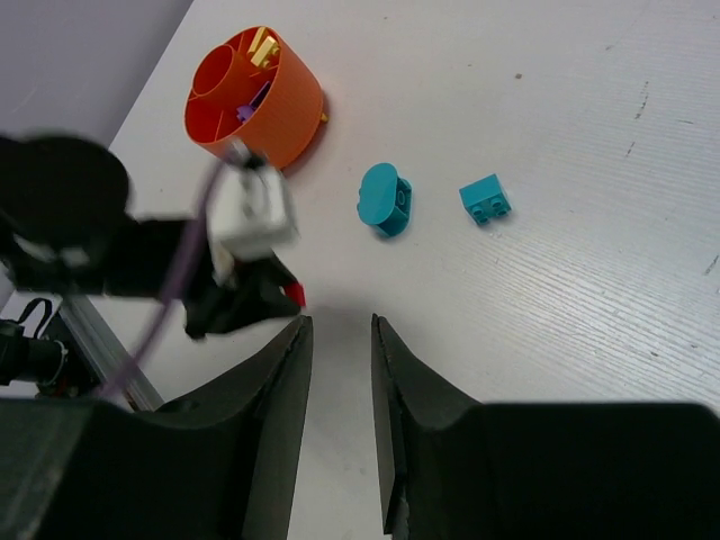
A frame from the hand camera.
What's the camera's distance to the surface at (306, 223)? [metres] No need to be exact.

0.49 metres

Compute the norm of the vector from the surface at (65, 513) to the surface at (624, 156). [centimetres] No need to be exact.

39 centimetres

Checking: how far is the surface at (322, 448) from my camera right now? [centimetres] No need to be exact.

39 centimetres

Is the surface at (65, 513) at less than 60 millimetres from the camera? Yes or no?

yes

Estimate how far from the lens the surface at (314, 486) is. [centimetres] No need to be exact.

39 centimetres

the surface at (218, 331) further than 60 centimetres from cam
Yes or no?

no

